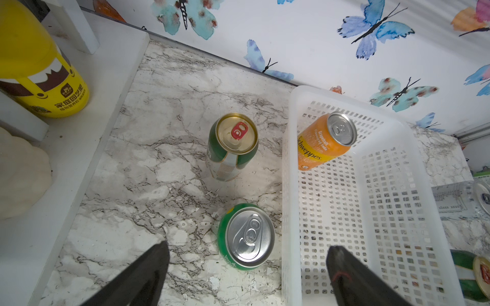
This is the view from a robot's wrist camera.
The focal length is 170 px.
[request] In the photo, does the yellow bottle appear to the left of the hand? Return JSON.
[reply] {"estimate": true}
[request] How far to go forward till I'm level with the yellow bottle in cm? Return JSON.
[reply] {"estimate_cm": 15.5}
[request] teleop check: sideways distance from claw to the white basket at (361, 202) in cm? Return JSON. Positive means right.
[reply] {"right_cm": 24.2}
[request] What's the straight-line gap from fingertip to the green can at (245, 235) in cm? Return JSON.
[reply] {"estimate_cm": 8.3}
[request] The orange can at (327, 138), relative to the gripper: left side or right side? Return JSON.
[reply] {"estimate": "right"}
[request] Which way in the onboard image, up or down, gets the tool pointing at the yellow bottle? Return JSON.
[reply] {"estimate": "up"}
[request] Teleop check — nudging the hand 30 centimetres forward, would it still be short of the orange can at (327, 138)? Return JSON.
[reply] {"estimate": false}
[request] How far ahead of the fingertips, along the approach axis, is the white basket in cm? Return JSON.
[reply] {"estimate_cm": 22.1}
